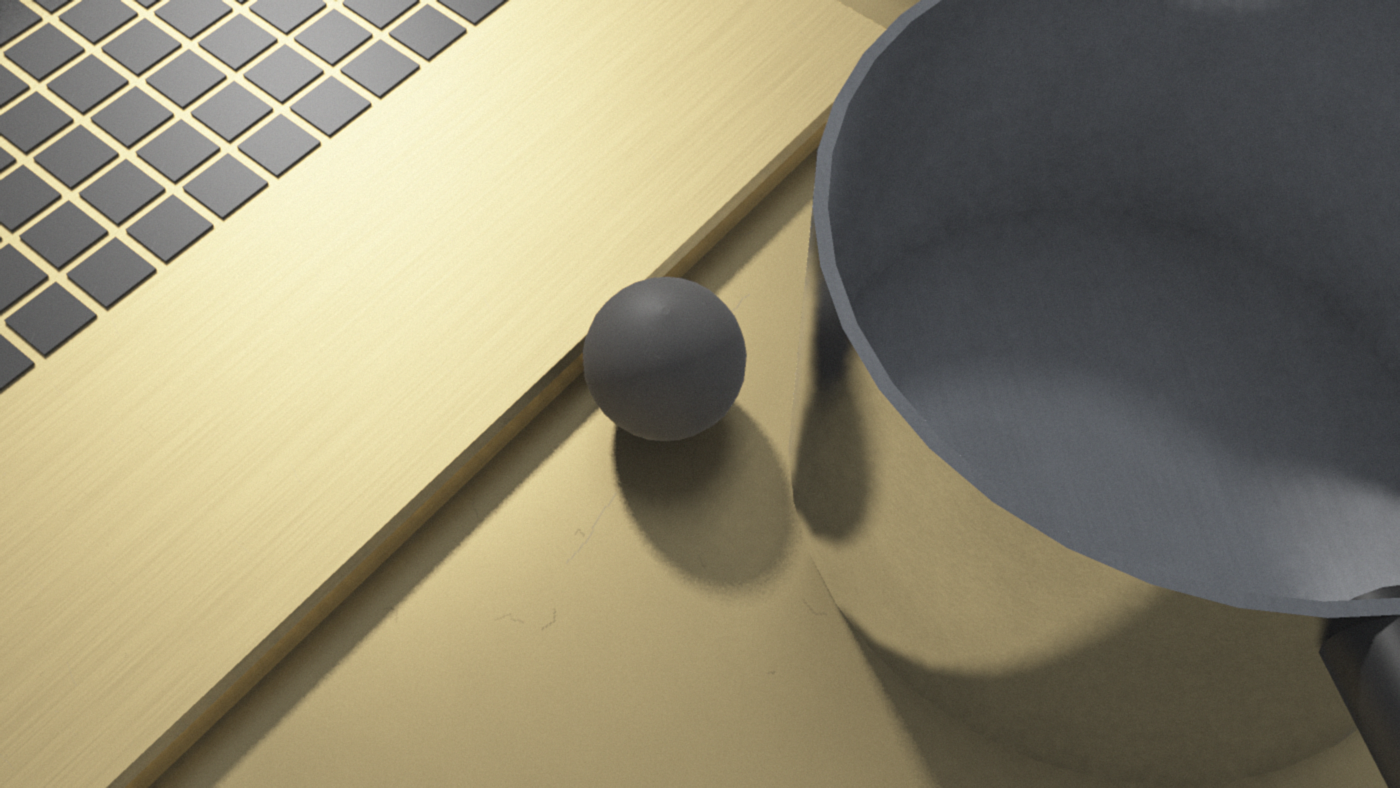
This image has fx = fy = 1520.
Distance of point (886, 89) from the lens, in centimeters? No need to be exact.
Answer:
34
How much extra depth does point (1152, 222) have over point (773, 614), in centimeters? No need to be exact.
Answer:
6
Depth estimate for the ball at (664, 358), please. (Unit: centimeters) No need to be exact.
Answer:
35
From where this photo was taken, how far away is point (114, 255), in centimeters? No need to be exact.
Answer:
39
How far into the scene is point (824, 557), counting from the camera, in centimeters? No need to be exact.
Answer:
35
How far off is point (473, 670) from whoever took this picture, in centimeters? No need to be exact.
Answer:
35
please estimate depth for point (432, 250)
(Unit: centimeters) No need to be exact.
Answer:
39
distance point (1152, 222) and the ball at (664, 358)
(Unit: centimeters) No need to be exact.
Answer:
15
